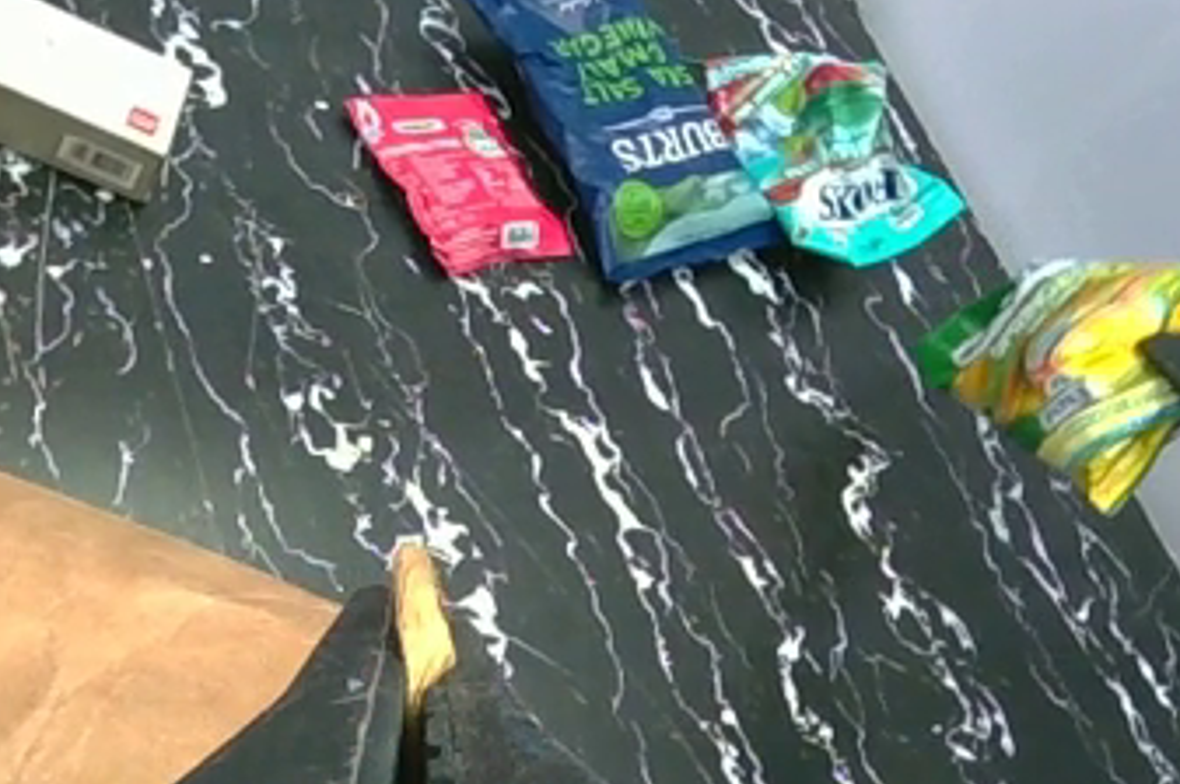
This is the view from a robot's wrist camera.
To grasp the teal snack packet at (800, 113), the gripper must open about 82 mm.
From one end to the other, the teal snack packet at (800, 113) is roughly 139 mm.
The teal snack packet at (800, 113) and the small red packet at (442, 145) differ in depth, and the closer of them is the small red packet.
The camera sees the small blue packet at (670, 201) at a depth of 707 mm.
